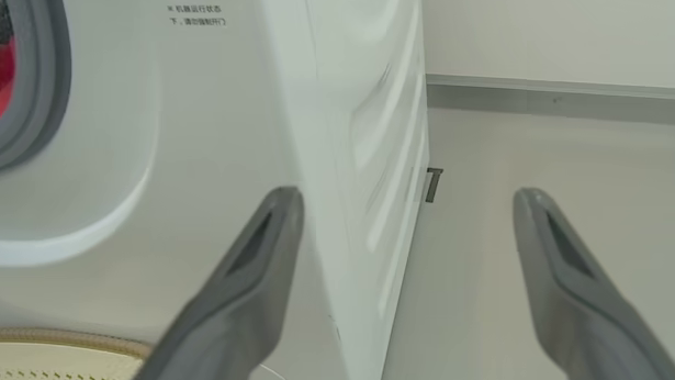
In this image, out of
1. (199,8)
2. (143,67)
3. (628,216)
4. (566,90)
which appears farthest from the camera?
(566,90)

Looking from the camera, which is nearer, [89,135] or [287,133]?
[287,133]

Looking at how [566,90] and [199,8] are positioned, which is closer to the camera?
[199,8]

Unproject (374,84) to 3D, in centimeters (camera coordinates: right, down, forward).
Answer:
(3.2, -9.3, 46.3)

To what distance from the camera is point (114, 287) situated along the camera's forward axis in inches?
16.73

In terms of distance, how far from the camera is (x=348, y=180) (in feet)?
1.302

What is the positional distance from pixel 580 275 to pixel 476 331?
533 mm

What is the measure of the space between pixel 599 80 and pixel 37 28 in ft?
2.477

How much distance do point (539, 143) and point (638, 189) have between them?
173 millimetres

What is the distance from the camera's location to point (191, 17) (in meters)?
0.266

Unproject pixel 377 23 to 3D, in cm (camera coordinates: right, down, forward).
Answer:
(3.4, -14.5, 46.4)

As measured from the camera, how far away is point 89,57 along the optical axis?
319mm

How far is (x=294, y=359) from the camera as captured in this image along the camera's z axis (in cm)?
43.7

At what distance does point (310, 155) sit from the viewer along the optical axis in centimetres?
31.9

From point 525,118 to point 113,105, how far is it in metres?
0.744

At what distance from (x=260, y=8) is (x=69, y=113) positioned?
0.166 metres

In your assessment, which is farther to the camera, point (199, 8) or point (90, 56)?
point (90, 56)

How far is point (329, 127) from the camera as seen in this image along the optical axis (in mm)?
350

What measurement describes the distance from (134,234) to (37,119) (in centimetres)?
9.4

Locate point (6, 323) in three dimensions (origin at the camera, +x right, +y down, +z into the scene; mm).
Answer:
(-297, 119, 505)

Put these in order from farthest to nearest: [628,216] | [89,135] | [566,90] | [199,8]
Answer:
1. [566,90]
2. [628,216]
3. [89,135]
4. [199,8]

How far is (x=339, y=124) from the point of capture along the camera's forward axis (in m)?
0.369

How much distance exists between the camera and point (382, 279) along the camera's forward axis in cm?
53.4
